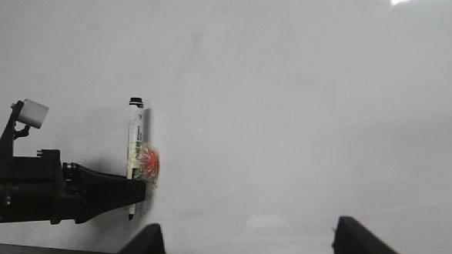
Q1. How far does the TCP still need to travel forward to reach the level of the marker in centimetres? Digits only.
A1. 33.2

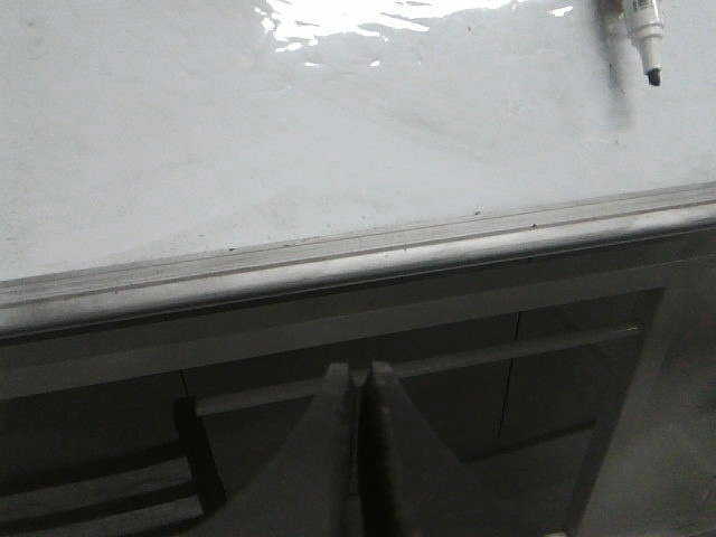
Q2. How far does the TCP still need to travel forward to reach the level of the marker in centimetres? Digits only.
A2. 18.0

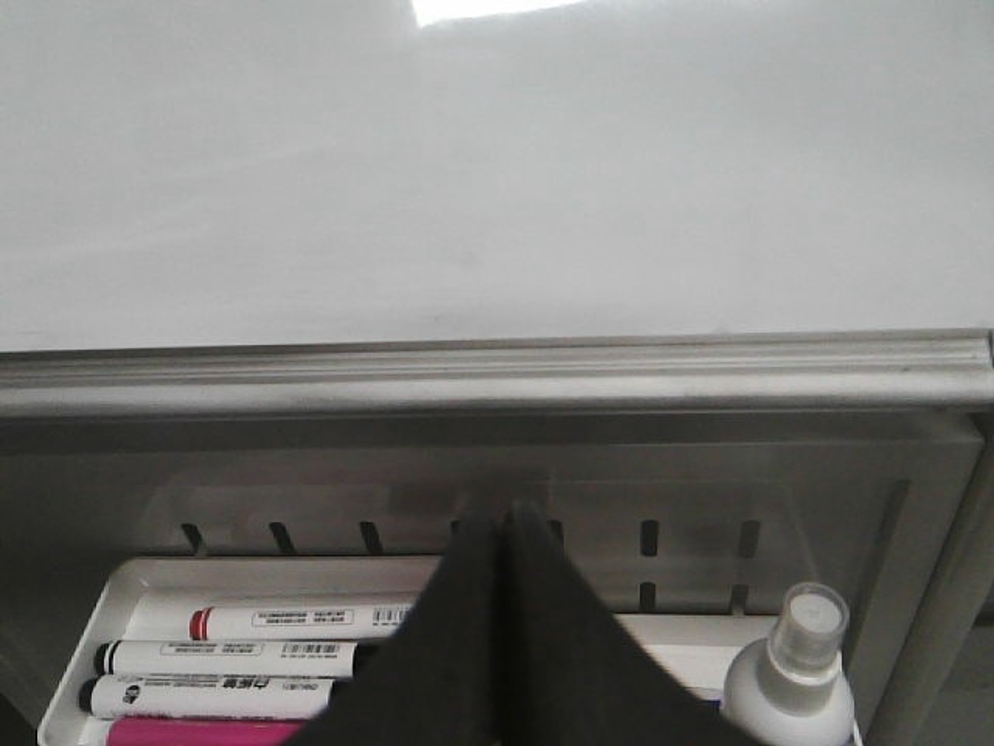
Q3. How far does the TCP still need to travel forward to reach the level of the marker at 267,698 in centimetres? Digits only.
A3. 13.8

